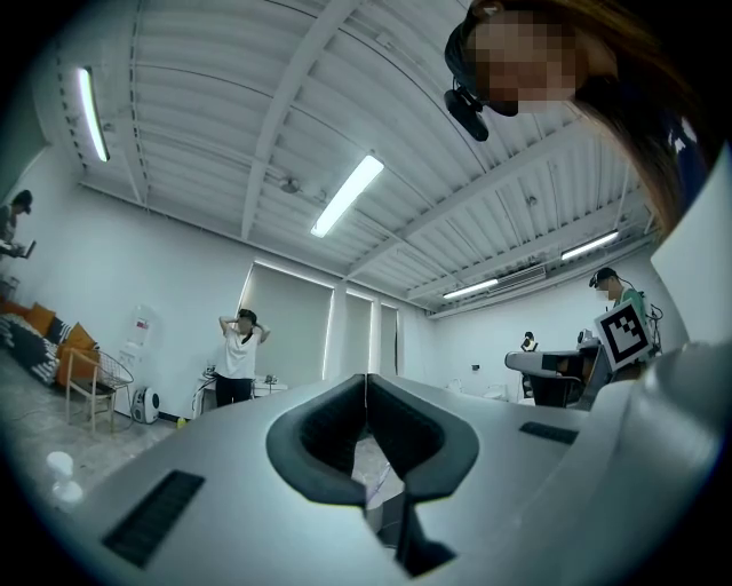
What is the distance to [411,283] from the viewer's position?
15.259 ft

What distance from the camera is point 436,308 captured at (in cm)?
547.0

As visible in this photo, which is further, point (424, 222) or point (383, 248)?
point (383, 248)

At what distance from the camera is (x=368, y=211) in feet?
8.110

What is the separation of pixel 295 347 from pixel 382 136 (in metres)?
3.585

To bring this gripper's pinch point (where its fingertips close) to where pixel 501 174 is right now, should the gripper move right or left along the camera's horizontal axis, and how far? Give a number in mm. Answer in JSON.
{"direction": "right", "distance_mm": 1582}

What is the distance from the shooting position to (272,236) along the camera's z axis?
2993mm

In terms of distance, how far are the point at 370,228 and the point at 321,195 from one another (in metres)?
1.155

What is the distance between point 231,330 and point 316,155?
2355mm

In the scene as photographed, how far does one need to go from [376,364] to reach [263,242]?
144.47 inches

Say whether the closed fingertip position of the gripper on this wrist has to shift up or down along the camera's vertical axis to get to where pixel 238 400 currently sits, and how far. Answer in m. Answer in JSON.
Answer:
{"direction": "down", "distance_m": 1.224}

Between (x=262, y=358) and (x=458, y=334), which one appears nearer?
(x=262, y=358)

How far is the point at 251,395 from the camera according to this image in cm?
173.5

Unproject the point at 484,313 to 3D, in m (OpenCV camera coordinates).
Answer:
(3.484, 0.611, 4.530)

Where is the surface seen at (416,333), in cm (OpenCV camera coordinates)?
(157.3, 129.6, 522.5)

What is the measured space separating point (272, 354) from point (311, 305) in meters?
1.281

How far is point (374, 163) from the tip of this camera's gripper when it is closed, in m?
1.772

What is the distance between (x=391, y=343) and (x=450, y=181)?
161.14 inches

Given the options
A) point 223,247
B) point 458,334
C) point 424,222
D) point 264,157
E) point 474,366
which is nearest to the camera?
point 264,157

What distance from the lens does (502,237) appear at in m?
2.699

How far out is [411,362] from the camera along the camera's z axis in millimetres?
4725

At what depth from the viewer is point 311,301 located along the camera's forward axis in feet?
11.974

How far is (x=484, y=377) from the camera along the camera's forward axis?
4.032 metres

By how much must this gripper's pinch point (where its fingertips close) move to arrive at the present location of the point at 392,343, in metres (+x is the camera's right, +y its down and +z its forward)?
(0.737, 1.419, 4.673)

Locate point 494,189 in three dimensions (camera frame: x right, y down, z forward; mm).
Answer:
(1559, -1259, 1638)

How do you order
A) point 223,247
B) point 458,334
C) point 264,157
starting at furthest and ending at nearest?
point 458,334
point 223,247
point 264,157

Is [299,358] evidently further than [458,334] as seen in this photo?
No
